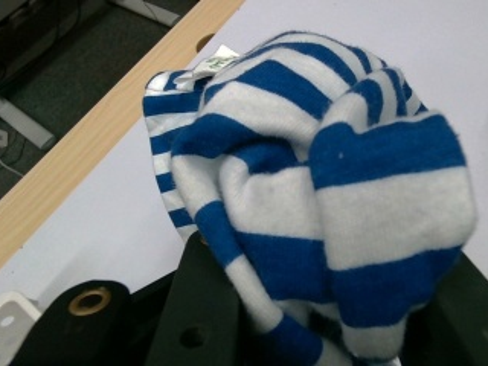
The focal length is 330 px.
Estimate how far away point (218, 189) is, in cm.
7.1
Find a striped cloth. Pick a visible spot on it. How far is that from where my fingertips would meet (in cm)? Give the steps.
Where the fingertips would meet: at (305, 205), depth ~ 11.4 cm
Striped cloth: at (348, 256), depth ~ 5.7 cm
Forward = object depth - fingertip depth = 5.7 - 11.4 = -5.7 cm
Right of the fingertips ~ 0.3 cm
Down from the fingertips ~ 0.5 cm
Distance = sqrt(forward**2 + right**2 + down**2) = sqrt((-5.7)**2 + 0.3**2 + 0.5**2) = 5.7 cm
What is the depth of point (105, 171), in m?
0.379
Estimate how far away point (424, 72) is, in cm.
37.1
